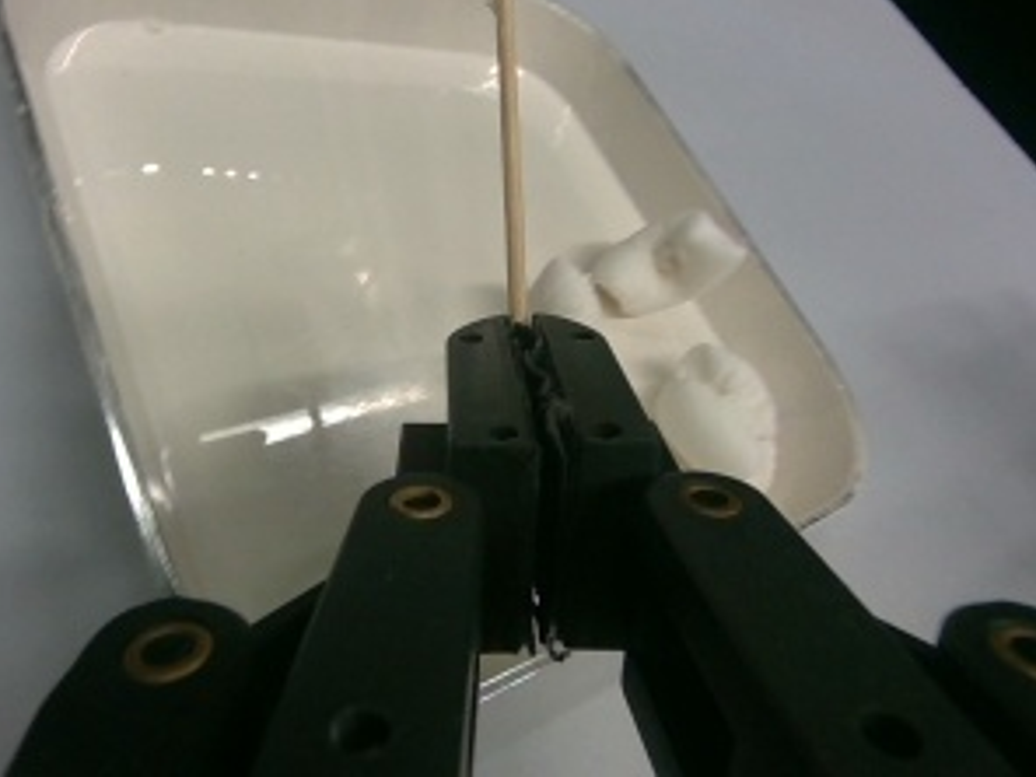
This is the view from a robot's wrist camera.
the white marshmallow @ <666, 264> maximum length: 2.6 cm
